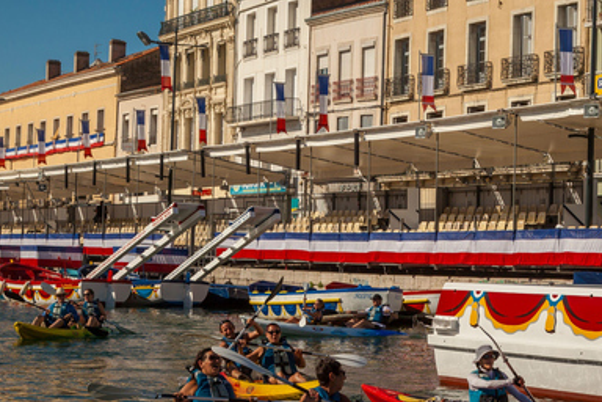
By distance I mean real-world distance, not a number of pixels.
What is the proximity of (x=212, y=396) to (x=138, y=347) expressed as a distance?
1368 centimetres

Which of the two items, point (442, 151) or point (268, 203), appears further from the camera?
point (268, 203)

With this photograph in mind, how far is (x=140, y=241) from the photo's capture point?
143ft

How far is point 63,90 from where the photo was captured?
259 feet

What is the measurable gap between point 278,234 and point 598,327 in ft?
84.8

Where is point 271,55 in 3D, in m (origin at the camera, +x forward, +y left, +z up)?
(58.83, 1.52, 7.58)

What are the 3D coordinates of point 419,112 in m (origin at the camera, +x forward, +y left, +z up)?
(48.70, -5.11, 3.83)

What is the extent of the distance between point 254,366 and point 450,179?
106 feet

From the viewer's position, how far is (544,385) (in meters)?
18.4

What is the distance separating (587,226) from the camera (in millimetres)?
30838

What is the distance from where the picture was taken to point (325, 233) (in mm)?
40432

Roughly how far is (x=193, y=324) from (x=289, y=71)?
2583cm

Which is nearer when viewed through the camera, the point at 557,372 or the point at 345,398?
the point at 345,398

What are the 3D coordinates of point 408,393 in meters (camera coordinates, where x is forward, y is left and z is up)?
(18.96, -1.80, -3.22)

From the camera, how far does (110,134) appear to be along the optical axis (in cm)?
7226

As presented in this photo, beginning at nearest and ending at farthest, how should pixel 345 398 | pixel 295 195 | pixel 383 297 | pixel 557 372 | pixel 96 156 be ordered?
pixel 345 398
pixel 557 372
pixel 383 297
pixel 295 195
pixel 96 156

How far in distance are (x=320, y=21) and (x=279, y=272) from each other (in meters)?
16.0

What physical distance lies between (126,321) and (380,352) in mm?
11322

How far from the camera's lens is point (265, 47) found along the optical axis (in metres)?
59.4

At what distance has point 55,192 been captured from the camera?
239 ft

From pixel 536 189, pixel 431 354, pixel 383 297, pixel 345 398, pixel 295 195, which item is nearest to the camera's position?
pixel 345 398

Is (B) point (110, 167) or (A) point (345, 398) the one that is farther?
(B) point (110, 167)

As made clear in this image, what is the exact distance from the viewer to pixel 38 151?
260ft
